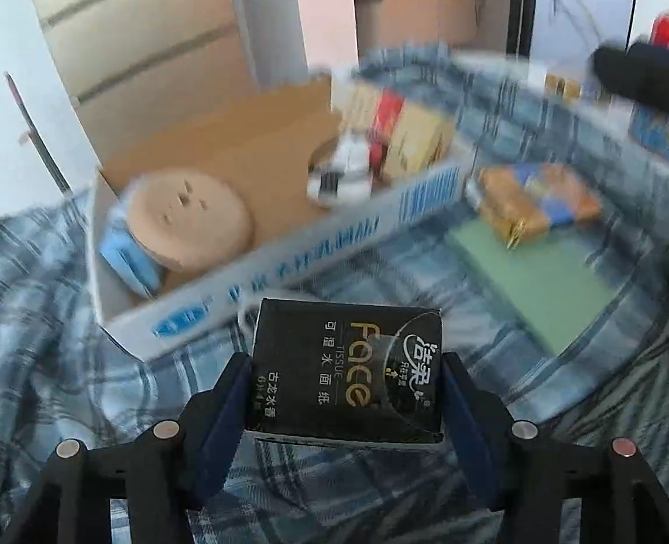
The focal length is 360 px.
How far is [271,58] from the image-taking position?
51.27 inches

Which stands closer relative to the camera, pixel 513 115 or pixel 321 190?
pixel 321 190

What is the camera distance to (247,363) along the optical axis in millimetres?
109

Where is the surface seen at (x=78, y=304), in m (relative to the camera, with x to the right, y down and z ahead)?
(-0.182, 0.024, 0.207)

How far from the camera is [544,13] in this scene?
127.6 centimetres

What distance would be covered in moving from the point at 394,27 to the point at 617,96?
4.901 feet

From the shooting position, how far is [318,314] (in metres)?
0.119

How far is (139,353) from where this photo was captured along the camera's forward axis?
0.166 meters

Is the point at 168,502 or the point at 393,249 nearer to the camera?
the point at 168,502

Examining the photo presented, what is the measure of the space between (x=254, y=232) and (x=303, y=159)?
8.8 cm

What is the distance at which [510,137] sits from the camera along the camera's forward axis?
0.885 feet

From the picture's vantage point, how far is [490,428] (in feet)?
0.246

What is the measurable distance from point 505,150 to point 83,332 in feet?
1.151

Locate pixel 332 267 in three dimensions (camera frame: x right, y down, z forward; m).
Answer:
(-0.001, -0.002, 0.207)

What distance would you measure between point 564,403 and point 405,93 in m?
0.318

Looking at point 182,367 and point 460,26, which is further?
point 460,26

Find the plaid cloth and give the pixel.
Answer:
(23,291)

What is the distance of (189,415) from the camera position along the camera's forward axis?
0.081 m
